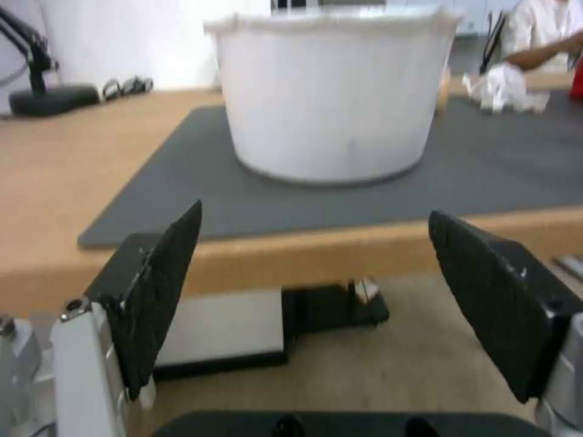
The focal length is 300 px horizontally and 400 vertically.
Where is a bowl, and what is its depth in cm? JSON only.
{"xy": [328, 91], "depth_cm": 20.0}
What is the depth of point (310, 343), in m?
1.180
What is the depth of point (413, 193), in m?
0.230
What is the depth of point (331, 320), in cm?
119.4
